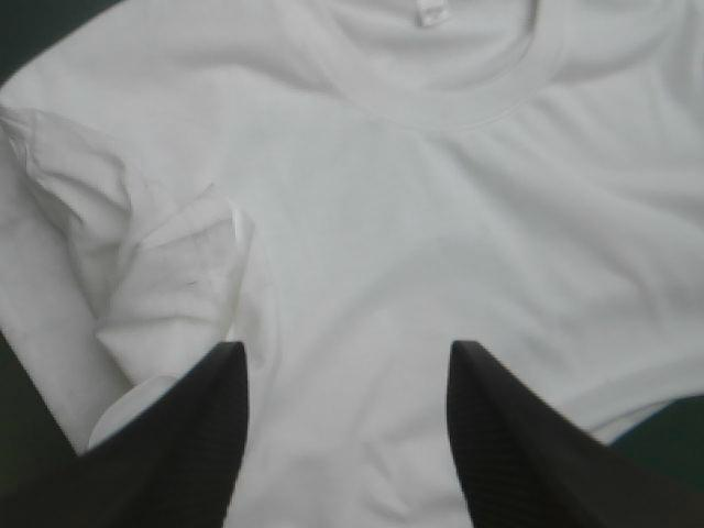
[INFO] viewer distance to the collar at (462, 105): 0.313 meters
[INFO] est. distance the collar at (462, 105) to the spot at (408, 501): 0.224 meters
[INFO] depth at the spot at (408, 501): 0.303 meters
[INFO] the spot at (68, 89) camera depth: 0.259 meters
